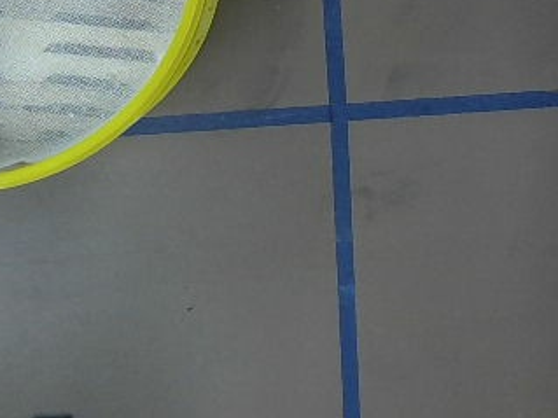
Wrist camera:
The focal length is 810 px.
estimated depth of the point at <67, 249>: 470 millimeters
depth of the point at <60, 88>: 369 millimeters
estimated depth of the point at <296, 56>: 450 millimeters
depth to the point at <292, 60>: 451 millimeters
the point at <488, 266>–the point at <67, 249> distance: 245 millimeters
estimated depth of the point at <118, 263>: 473 millimeters
